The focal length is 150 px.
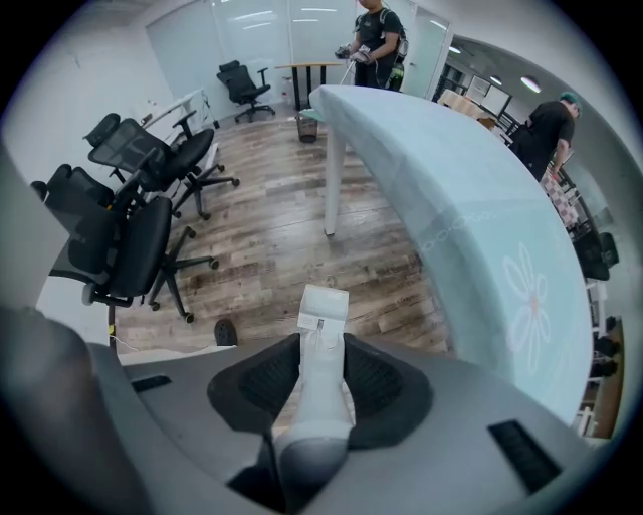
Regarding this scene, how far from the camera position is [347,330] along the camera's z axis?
2.499 ft

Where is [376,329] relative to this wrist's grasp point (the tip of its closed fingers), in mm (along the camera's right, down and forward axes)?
(306, 316, 652)

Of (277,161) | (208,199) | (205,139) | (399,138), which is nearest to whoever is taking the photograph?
(399,138)

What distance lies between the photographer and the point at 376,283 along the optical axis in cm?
84.9

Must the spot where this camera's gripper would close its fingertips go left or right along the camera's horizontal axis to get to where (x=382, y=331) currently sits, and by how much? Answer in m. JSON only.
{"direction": "right", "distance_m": 0.340}

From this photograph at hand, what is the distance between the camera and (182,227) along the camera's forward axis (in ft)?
3.252

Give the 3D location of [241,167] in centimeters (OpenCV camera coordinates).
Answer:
(-76.4, -90.3, 122.1)

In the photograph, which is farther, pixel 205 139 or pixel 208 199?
pixel 208 199

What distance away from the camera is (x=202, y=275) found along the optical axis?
856 millimetres

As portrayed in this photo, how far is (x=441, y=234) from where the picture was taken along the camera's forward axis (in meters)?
0.141

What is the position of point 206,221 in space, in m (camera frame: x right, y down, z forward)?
(-0.898, -0.311, 1.001)

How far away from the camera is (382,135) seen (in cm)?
17.7

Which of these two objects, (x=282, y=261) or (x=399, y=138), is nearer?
(x=399, y=138)

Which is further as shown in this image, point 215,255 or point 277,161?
point 277,161

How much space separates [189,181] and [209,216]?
561 millimetres

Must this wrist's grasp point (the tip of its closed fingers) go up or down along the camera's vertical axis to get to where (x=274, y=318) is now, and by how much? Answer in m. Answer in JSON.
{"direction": "down", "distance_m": 0.257}

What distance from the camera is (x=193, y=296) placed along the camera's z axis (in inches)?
31.71

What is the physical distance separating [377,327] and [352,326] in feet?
0.462

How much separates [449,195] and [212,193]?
5.147 ft

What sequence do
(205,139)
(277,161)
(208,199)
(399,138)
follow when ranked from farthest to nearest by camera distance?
(277,161), (208,199), (205,139), (399,138)

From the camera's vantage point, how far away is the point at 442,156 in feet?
0.503

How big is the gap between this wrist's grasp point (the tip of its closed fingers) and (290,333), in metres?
0.736

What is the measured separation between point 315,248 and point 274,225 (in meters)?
0.329

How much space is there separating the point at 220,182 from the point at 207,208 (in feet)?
0.795

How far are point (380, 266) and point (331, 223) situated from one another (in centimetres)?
39.0

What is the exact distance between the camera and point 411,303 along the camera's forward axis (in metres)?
0.803

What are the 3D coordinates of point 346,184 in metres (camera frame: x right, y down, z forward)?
(0.197, -0.613, 1.123)
